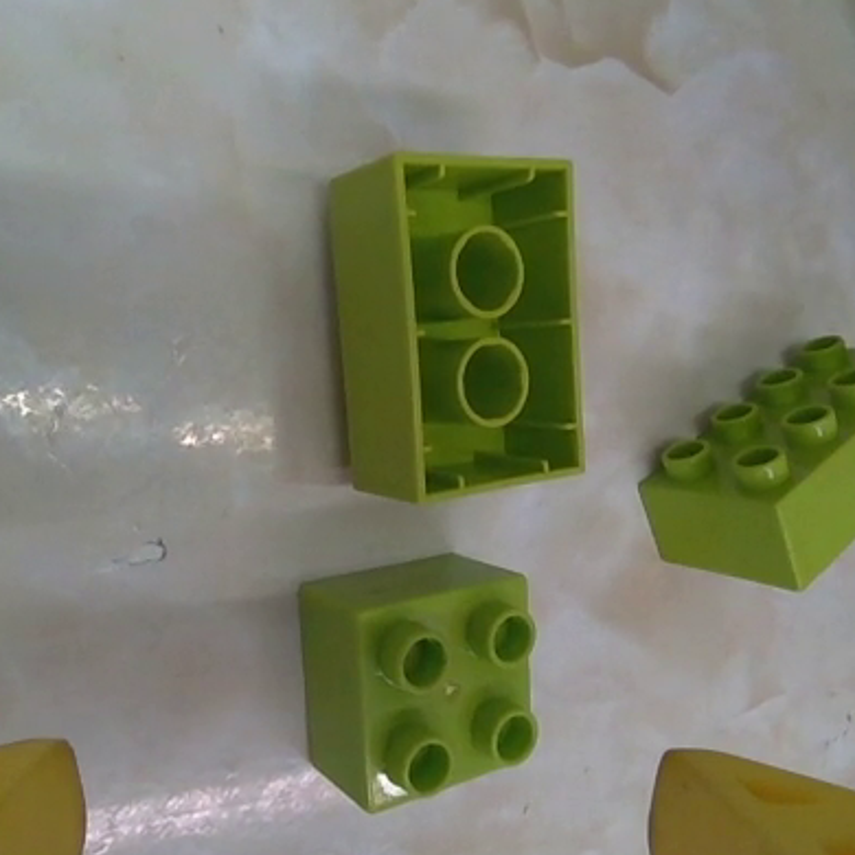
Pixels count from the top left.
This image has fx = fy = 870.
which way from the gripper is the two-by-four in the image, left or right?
right
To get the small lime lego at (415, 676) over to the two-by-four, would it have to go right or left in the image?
right
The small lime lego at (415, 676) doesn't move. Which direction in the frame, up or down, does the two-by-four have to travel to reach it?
down
